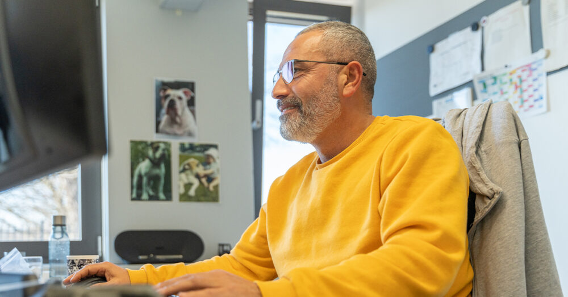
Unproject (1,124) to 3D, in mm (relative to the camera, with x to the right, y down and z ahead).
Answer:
(-274, -24, 547)

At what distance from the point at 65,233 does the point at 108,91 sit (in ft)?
3.10

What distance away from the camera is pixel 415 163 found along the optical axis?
45.2 inches

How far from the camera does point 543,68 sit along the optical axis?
2.32 meters

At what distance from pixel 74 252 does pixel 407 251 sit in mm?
2278

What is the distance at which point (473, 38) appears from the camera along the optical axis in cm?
271

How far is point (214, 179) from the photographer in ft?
9.75

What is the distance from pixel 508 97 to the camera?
2.49m

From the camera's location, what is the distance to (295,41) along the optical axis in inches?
62.6

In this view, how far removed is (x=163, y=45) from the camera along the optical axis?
2.97m

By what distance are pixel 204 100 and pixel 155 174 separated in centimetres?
47

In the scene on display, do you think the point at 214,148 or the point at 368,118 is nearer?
the point at 368,118

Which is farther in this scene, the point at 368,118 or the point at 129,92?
the point at 129,92

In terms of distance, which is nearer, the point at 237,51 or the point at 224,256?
the point at 224,256

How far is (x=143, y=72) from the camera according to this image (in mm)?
2916

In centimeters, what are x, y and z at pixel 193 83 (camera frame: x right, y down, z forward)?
(-48, -35, 301)

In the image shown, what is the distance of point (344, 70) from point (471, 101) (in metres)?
1.37

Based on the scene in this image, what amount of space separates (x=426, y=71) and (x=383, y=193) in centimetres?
202

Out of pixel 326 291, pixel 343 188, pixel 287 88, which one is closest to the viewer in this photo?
pixel 326 291

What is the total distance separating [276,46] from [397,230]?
260cm

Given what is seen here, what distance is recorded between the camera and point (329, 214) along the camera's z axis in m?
1.34

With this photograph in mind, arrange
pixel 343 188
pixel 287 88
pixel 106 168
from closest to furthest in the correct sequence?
1. pixel 343 188
2. pixel 287 88
3. pixel 106 168

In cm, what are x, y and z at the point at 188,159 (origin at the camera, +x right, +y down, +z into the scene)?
(-50, 6, 294)
